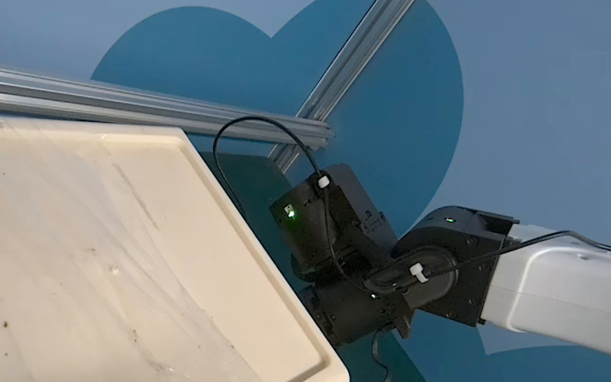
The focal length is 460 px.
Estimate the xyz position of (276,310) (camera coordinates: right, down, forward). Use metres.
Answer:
(-0.016, 0.060, 0.237)

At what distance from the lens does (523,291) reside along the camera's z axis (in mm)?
312

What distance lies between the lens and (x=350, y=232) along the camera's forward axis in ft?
1.146

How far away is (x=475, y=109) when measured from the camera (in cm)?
71.2

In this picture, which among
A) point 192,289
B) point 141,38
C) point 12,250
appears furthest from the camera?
point 141,38

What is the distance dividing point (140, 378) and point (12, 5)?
43.0 centimetres

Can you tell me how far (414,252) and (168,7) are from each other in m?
0.403

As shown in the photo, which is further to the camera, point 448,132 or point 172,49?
point 448,132

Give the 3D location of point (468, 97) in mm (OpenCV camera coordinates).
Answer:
(218, -112, 717)

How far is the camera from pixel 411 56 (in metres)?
0.764

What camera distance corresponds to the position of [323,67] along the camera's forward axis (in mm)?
813

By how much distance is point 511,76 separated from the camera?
69.3 cm

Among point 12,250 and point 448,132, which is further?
point 448,132

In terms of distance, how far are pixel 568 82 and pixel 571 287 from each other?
42.5cm

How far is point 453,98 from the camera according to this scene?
728 mm

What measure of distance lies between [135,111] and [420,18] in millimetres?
435

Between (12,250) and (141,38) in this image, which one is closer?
(12,250)

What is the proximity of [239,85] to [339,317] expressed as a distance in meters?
0.456

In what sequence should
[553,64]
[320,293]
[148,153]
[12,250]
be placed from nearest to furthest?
1. [12,250]
2. [148,153]
3. [320,293]
4. [553,64]

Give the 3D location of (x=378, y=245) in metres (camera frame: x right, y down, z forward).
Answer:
(0.050, 0.040, 0.347)

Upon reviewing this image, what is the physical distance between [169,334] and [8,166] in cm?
9.8

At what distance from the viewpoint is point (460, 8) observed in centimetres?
73.0

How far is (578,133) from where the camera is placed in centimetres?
65.1
